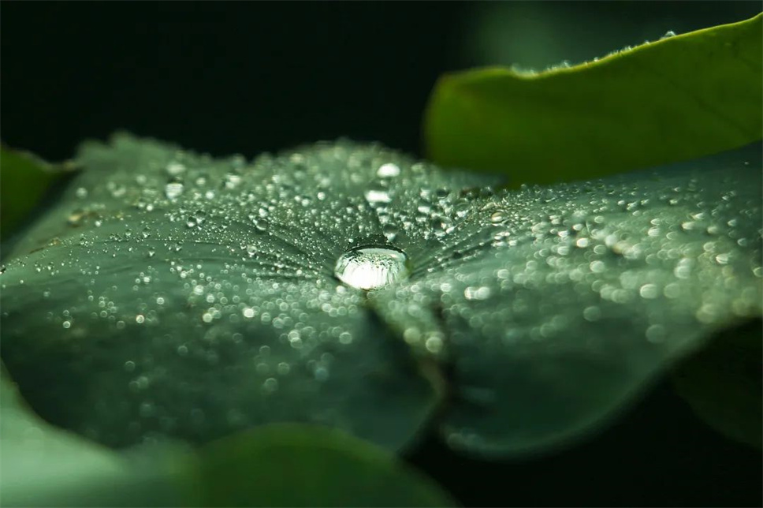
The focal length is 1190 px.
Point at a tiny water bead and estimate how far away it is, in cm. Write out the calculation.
Pixel: (371, 267)
Edge pixels: (334, 269), (407, 265)
Span in pixels = sqrt((407 - 334)^2 + (269 - 265)^2) = 73 px
Actual span ≈ 1.8 cm
Distance = focal length * actual span / span in pixels = 1190 * 1.8 / 73 = 29.3 cm
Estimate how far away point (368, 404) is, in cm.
23.8
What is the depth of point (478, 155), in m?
0.384
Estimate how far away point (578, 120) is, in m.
0.343
